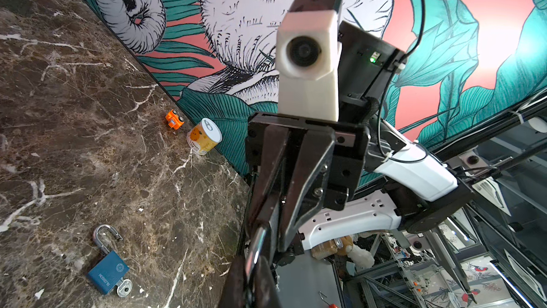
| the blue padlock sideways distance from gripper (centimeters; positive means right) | -17.8 |
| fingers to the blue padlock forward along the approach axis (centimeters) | 10.9 |
